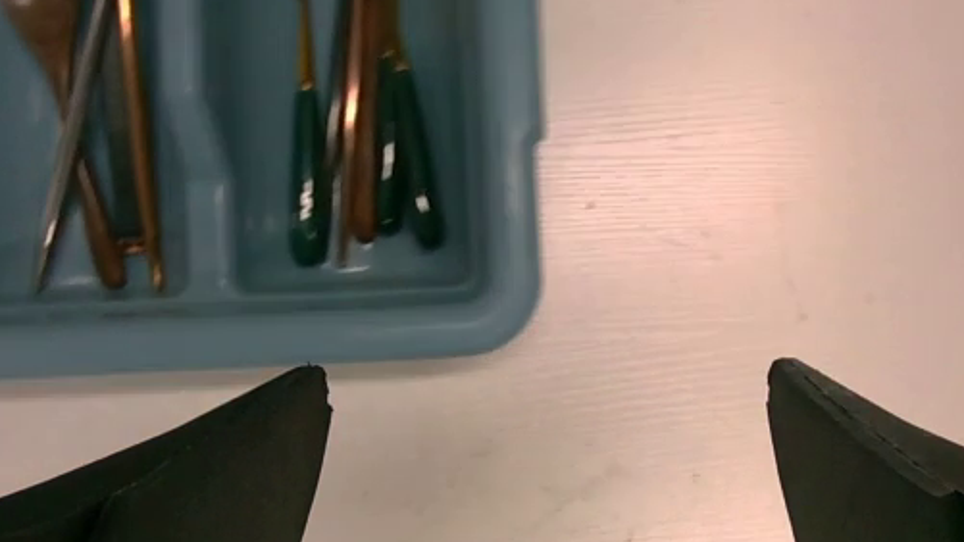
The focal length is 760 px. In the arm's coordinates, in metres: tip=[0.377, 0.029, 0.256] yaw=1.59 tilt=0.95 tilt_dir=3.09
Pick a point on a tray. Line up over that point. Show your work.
Tray: at (503, 304)
Going straight down, the gripper lands at: (519, 351)
Error right in the picture ≈ -0.009 m
Error up in the picture ≈ 0.020 m
Picture right, in the arm's axes = (cos(yaw), sin(yaw)) = (cos(1.59), sin(1.59)) = (-0.019, 1.000)
Picture up, in the arm's axes = (-sin(yaw), cos(yaw)) = (-1.000, -0.019)
Move = error right × picture right + error up × picture up = -0.009 × (-0.019, 1.000) + 0.020 × (-1.000, -0.019) = (-0.020, -0.009) m
New position = tip + move = (0.377, 0.029) + (-0.020, -0.009) = (0.357, 0.020) m
Length of the move = √((-0.020)² + (-0.009)²) = 0.022 m
Already lined up (within 0.02 m)? 0.022 ≥ 0.02, so no
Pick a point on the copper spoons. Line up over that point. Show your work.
Copper spoons: at (126, 45)
Going straight down, the gripper lands at: (519, 351)
Error right in the picture ≈ -0.172 m
Error up in the picture ≈ 0.137 m
Picture right, in the arm's axes = (cos(yaw), sin(yaw)) = (cos(1.59), sin(1.59)) = (-0.019, 1.000)
Picture up, in the arm's axes = (-sin(yaw), cos(yaw)) = (-1.000, -0.019)
Move = error right × picture right + error up × picture up = -0.172 × (-0.019, 1.000) + 0.137 × (-1.000, -0.019) = (-0.134, -0.175) m
New position = tip + move = (0.377, 0.029) + (-0.134, -0.175) = (0.243, -0.146) m
Length of the move = √((-0.134)² + (-0.175)²) = 0.220 m
Already lined up (within 0.02 m)? 0.220 ≥ 0.02, so no
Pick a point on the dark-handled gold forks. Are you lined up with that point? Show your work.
Dark-handled gold forks: at (308, 179)
Going straight down, the gripper lands at: (519, 351)
Error right in the picture ≈ -0.097 m
Error up in the picture ≈ 0.082 m
Picture right, in the arm's axes = (cos(yaw), sin(yaw)) = (cos(1.59), sin(1.59)) = (-0.019, 1.000)
Picture up, in the arm's axes = (-sin(yaw), cos(yaw)) = (-1.000, -0.019)
Move = error right × picture right + error up × picture up = -0.097 × (-0.019, 1.000) + 0.082 × (-1.000, -0.019) = (-0.080, -0.099) m
New position = tip + move = (0.377, 0.029) + (-0.080, -0.099) = (0.297, -0.070) m
Length of the move = √((-0.080)² + (-0.099)²) = 0.127 m
Lined up (within 0.02 m)? 0.127 ≥ 0.02, so no
